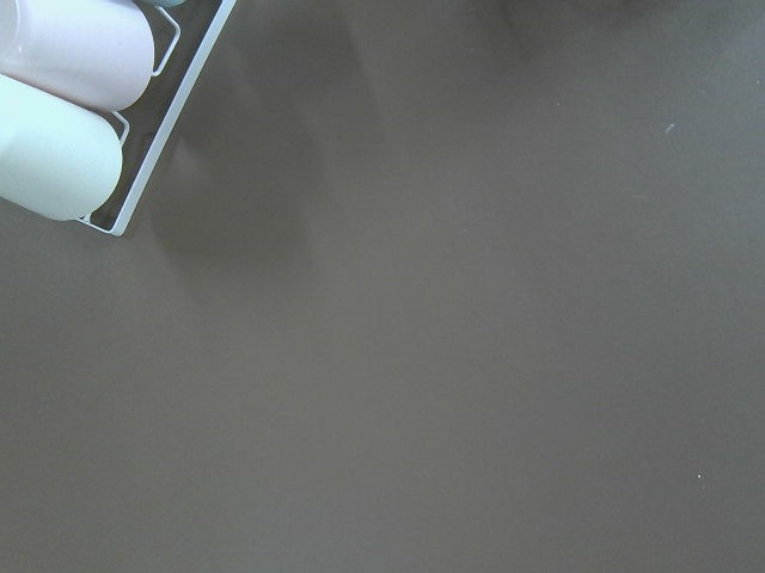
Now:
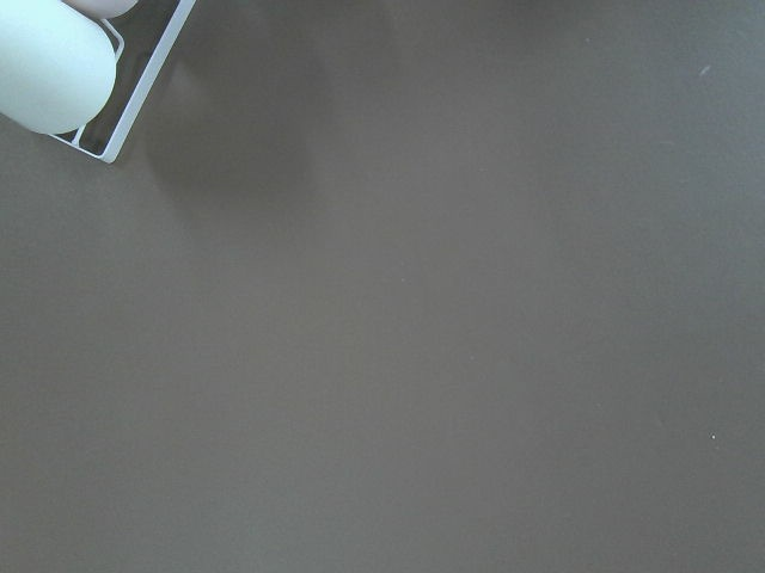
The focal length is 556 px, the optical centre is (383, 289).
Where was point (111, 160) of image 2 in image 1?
[120, 233]
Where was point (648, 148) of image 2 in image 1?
[620, 203]
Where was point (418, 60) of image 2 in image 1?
[401, 130]
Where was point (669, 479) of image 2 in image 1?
[659, 519]
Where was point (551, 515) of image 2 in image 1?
[547, 558]
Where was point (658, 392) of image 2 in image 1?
[643, 434]
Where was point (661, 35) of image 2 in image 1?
[627, 96]
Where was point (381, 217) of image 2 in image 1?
[373, 277]
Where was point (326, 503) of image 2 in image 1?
[331, 553]
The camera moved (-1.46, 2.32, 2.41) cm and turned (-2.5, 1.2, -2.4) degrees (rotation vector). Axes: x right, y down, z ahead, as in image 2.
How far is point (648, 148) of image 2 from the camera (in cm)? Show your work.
Same point in image 1: (620, 203)
Lens distortion: small
Without the rotation = (620, 203) rotated by (2.5, -1.2, 2.4) degrees = (612, 189)
Parallax in y = 189 - 148 = 41 px
Pixels from centre = 189 - 289 = -100 px
Depth = (focal length · move down - pixels from centre · move ahead) / parallax = (556 · 2.32 - (-100) · 2.41) / 41 = (1289.92 - (-241)) / 41 = 1530.92 / 41 = 37.3 cm
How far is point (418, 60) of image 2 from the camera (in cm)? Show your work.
Same point in image 1: (401, 130)
Lens distortion: small
Without the rotation = (401, 130) rotated by (2.5, -1.2, 2.4) degrees = (397, 104)
Parallax in y = 104 - 60 = 44 px
Pixels from centre = 104 - 289 = -185 px
Depth = (focal length · move down - pixels from centre · move ahead) / parallax = (556 · 2.32 - (-185) · 2.41) / 44 = (1289.92 - (-445.85)) / 44 = 1735.77 / 44 = 39.4 cm
